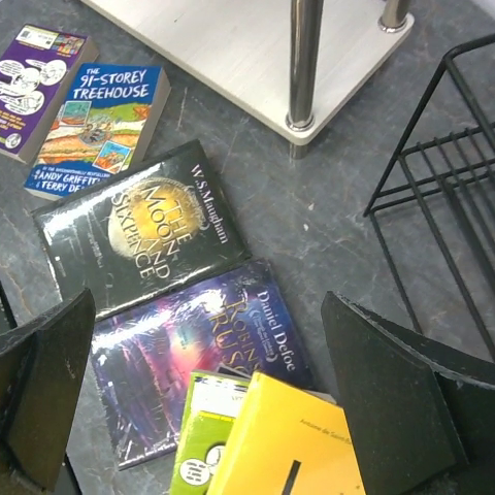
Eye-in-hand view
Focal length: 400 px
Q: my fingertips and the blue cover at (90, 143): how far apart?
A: 42.2 cm
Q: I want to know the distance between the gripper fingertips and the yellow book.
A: 24.1 cm
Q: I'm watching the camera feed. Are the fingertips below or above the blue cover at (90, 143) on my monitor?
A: below
